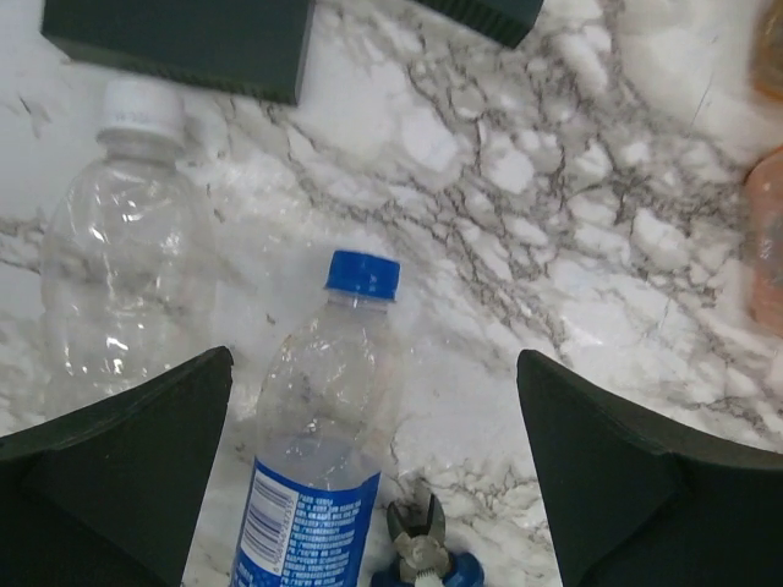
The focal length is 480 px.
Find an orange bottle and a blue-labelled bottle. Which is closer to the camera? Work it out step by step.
Orange bottle: at (765, 180), depth ≈ 25.4 cm
Blue-labelled bottle: at (330, 390), depth ≈ 20.1 cm
Compare the depths: 20.1 < 25.4
Answer: blue-labelled bottle
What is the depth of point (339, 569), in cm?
19.0
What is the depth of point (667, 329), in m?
0.26
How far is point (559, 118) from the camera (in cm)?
24.2
